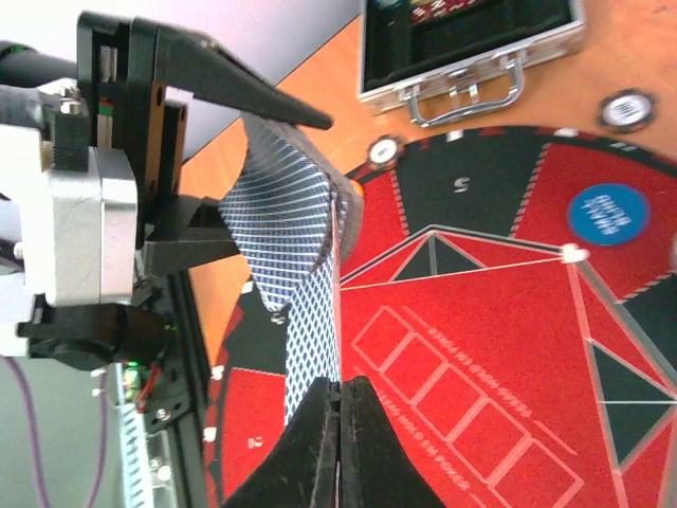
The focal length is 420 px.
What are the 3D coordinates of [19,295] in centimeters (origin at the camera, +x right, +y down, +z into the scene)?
(-27.3, 3.7, 35.0)

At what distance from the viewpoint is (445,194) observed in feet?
1.23

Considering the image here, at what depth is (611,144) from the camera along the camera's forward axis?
31.8 centimetres

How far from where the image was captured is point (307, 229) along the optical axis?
153mm

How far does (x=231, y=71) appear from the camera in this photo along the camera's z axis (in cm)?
16.4

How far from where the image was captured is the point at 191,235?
19.4 cm

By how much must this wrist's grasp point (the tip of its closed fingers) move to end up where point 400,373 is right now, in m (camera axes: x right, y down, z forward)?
(0.050, 0.067, 0.244)

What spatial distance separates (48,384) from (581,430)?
64.5cm

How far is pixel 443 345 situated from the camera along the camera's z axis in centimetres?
33.0

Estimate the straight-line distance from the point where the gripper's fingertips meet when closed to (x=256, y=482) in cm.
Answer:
4.2

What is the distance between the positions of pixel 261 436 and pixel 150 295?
0.769ft

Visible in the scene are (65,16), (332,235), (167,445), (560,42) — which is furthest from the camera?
(65,16)

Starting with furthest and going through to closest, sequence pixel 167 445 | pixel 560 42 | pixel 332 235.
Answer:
pixel 167 445 > pixel 560 42 > pixel 332 235

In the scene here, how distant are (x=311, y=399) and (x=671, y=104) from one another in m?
0.37

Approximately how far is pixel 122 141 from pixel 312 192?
0.264 ft

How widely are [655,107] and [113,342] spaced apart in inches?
20.23

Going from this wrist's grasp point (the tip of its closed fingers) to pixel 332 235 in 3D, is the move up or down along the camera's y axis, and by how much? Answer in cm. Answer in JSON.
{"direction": "up", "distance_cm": 3.8}

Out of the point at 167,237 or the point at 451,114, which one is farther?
the point at 451,114

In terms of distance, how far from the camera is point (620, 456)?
25.3 cm

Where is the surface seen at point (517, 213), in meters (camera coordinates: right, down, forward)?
(0.147, -0.032, 0.336)

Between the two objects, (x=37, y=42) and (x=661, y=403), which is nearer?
(x=661, y=403)

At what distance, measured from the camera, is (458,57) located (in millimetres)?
379

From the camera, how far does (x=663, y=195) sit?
0.29 metres

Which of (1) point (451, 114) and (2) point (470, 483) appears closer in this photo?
(2) point (470, 483)

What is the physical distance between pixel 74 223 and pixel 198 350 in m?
0.39

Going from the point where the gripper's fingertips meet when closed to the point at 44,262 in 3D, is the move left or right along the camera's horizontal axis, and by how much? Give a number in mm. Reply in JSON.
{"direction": "left", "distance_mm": 85}

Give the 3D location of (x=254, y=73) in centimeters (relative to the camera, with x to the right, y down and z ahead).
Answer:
(-4.1, -8.7, 20.0)
